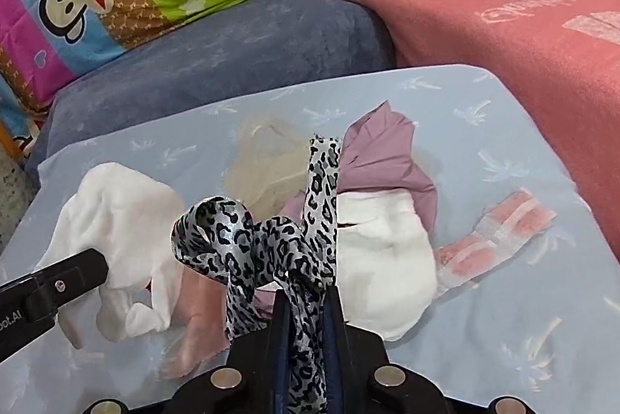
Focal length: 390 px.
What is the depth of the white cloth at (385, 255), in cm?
23.6
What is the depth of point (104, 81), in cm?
75.8
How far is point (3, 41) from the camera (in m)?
0.635
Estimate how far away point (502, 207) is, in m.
0.265
